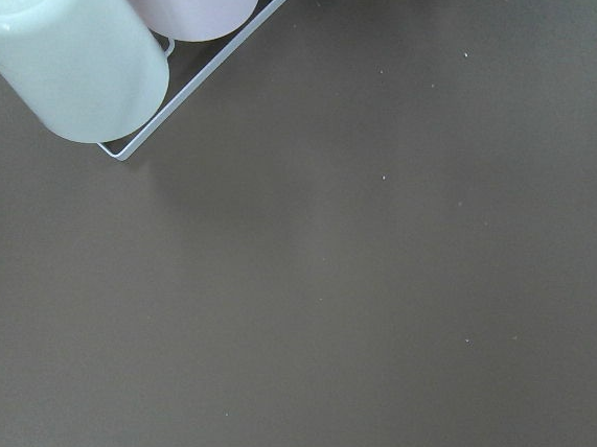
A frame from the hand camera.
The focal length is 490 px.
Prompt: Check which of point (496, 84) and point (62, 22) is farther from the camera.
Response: point (496, 84)

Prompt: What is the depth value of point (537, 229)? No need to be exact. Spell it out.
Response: three hundred fifty-nine millimetres

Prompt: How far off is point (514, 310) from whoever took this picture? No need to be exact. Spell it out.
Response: three hundred fifty-six millimetres

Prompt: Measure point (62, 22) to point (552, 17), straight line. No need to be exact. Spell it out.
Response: three hundred forty-two millimetres

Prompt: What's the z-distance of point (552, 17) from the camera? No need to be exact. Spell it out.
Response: three hundred sixty-seven millimetres

